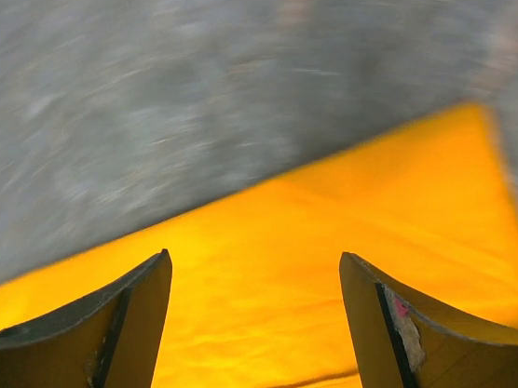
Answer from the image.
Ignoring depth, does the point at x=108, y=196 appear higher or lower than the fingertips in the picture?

higher

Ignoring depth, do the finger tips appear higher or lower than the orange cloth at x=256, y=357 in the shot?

higher

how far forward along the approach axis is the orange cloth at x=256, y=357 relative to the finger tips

0.9 centimeters

